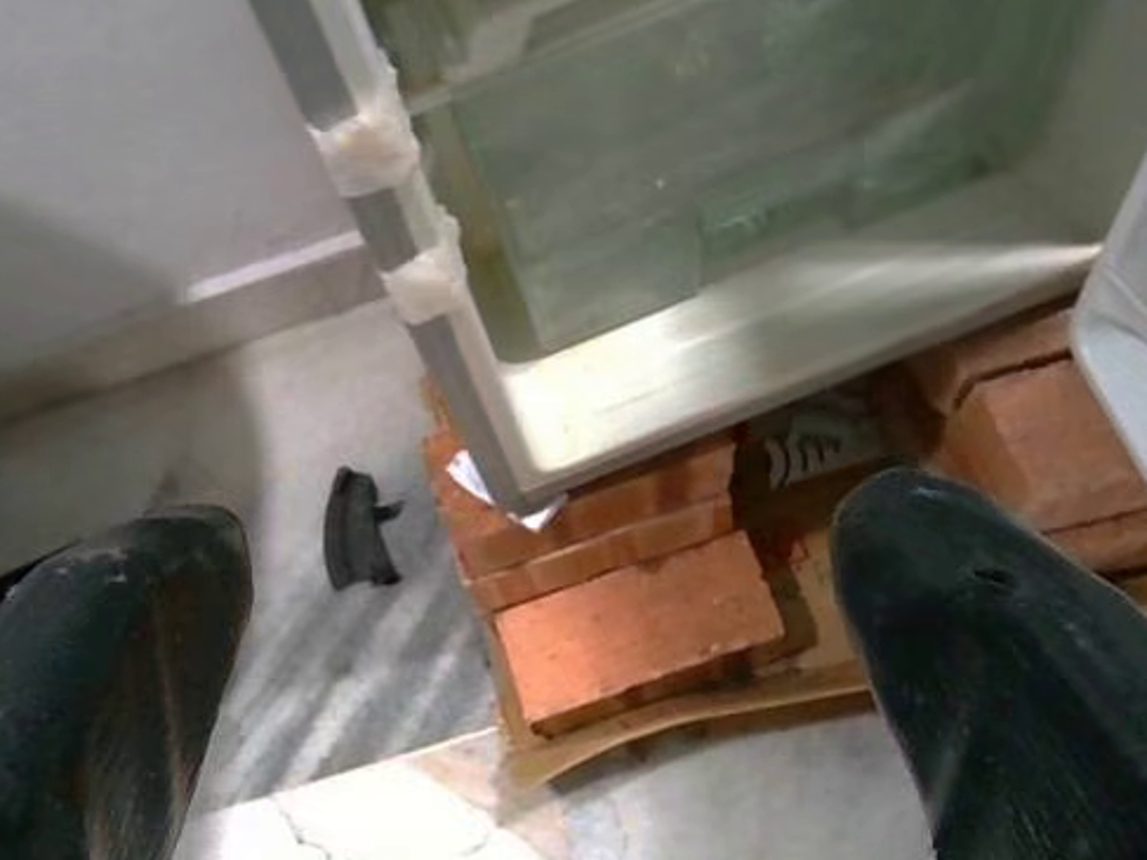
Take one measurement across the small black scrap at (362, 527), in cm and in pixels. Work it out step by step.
Physical size: about 10.6 cm
Edge pixels: (362, 474), (362, 580)
Size in pixels = 580 - 474 = 106 px
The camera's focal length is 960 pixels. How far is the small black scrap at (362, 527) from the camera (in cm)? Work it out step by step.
Depth = focal length * physical size / size in pixels = 960 * 10.6 / 106 = 96.0 cm
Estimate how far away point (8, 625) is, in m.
0.067
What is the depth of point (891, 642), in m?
0.086
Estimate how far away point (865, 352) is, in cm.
60.1
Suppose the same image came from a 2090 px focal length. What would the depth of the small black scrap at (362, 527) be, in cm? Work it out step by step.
Depth = focal length * physical size / size in pixels = 2090 * 10.6 / 106 = 209.0 cm
